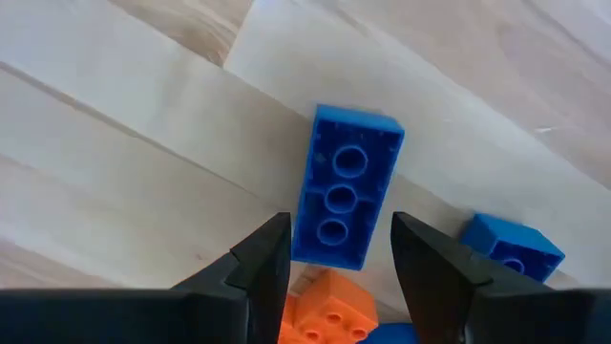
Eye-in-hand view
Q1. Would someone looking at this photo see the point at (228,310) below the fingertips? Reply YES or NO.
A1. YES

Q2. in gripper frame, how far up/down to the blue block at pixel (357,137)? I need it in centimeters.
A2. up 2.9 centimeters

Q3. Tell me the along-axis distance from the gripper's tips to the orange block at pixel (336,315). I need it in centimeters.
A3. 2.4 centimeters

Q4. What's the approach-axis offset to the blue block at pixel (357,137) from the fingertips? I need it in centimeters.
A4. 1.4 centimeters

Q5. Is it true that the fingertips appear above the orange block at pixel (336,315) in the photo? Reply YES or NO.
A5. YES

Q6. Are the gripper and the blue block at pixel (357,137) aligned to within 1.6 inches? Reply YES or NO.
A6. YES

